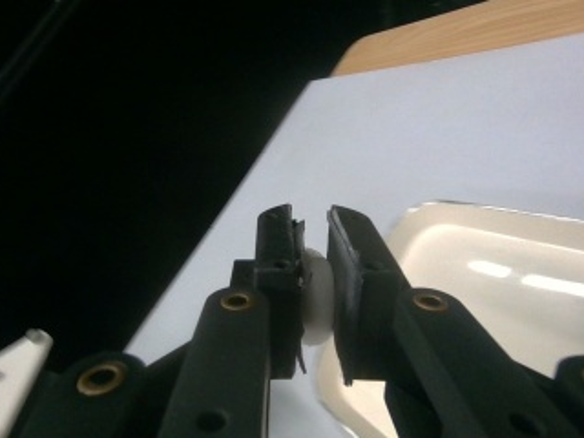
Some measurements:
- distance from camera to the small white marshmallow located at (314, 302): 0.094 metres
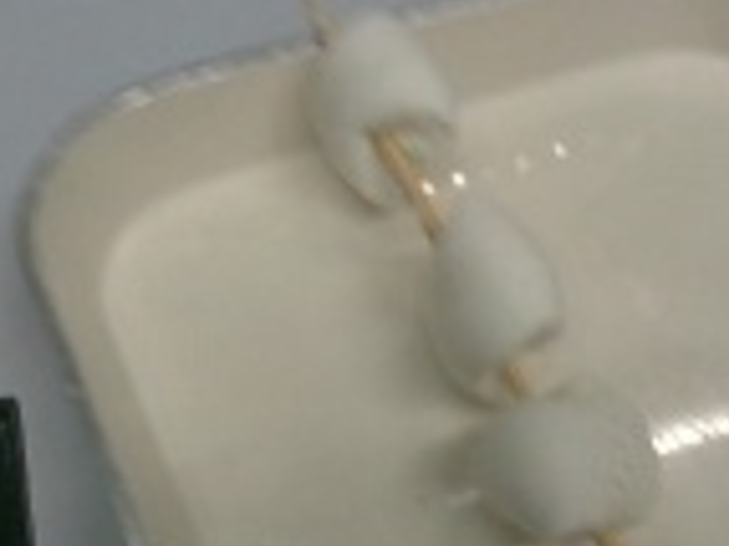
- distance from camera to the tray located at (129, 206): 0.186 metres
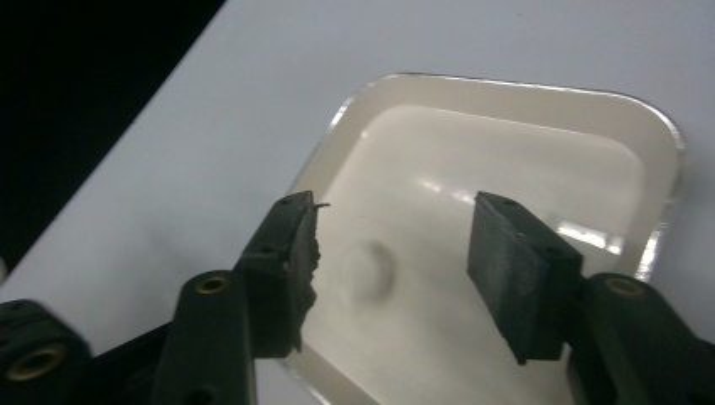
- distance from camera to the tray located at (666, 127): 0.121 metres
